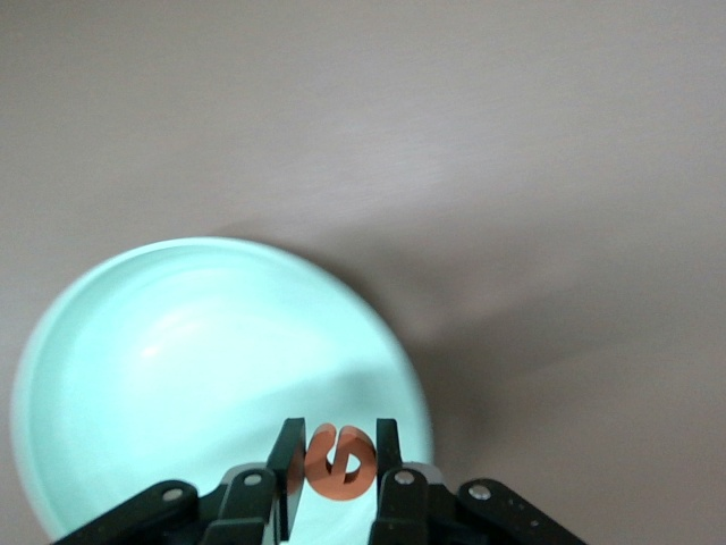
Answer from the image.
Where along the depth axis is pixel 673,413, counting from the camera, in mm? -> 212
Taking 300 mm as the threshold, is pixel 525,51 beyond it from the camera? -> no
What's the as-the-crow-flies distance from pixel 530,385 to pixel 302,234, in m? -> 0.134
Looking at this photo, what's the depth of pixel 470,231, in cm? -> 20.8
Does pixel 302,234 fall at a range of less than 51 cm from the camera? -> yes
